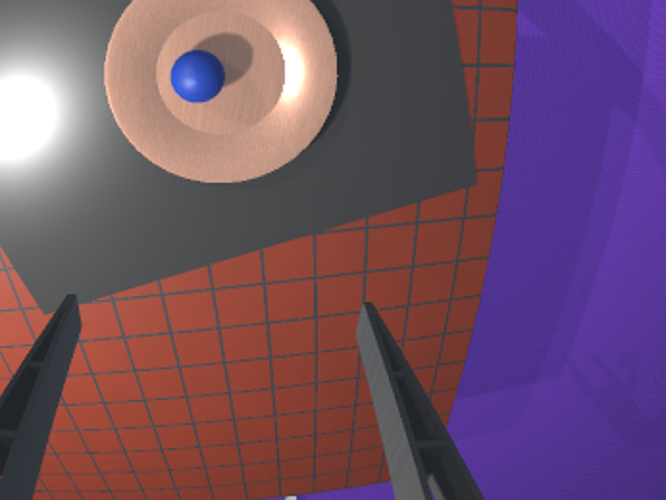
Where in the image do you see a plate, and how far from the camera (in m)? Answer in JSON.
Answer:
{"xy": [255, 54], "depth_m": 0.368}

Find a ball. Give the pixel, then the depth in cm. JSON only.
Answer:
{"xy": [197, 75], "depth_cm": 32.9}

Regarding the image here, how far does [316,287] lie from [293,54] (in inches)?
8.96

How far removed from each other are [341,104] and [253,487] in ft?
1.786

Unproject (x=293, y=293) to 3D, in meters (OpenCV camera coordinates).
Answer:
(-0.039, 0.042, 0.501)

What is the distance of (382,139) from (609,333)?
164.9 cm

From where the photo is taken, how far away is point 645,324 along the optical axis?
1.729m

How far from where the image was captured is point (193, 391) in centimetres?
54.8

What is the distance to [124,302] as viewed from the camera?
46.6 centimetres

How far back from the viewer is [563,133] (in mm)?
1216

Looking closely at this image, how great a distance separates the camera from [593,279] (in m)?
1.523

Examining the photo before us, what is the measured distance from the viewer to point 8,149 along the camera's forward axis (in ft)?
1.179

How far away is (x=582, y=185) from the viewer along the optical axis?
131.5 centimetres

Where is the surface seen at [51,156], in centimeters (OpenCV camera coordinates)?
(-23.0, -8.0, 37.3)

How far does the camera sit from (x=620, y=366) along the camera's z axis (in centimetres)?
183.7
